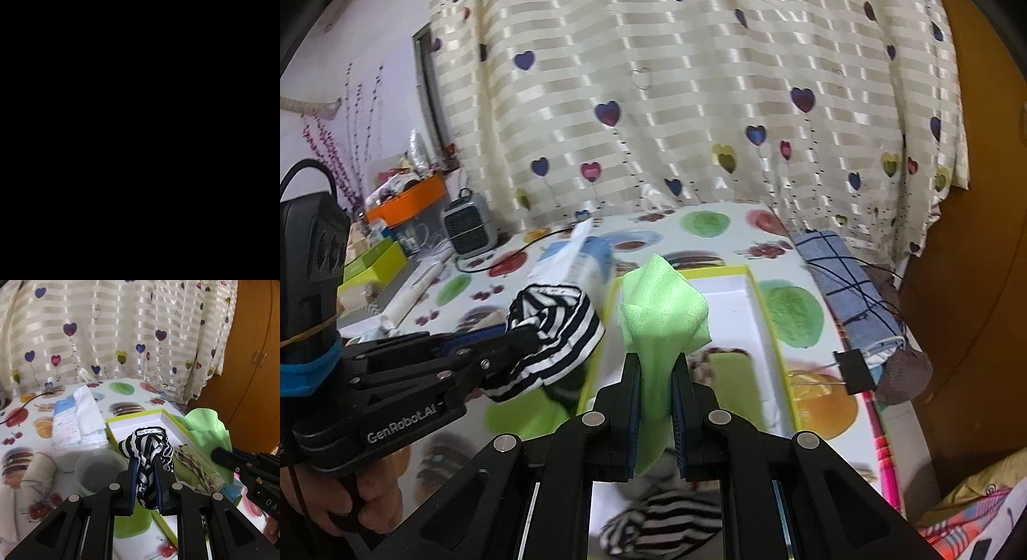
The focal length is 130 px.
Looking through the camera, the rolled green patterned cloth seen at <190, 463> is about 19.6 cm away.
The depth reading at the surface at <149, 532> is 13.9 cm.
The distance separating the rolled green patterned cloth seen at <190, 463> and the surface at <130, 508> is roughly 15.8 cm.
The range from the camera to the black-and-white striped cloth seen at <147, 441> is 11.8 cm.
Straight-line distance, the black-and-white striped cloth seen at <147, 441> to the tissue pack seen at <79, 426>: 11.2 cm.
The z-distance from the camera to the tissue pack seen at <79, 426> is 17.8 cm.
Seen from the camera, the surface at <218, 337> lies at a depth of 62.9 cm.
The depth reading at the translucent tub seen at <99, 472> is 14.9 cm.
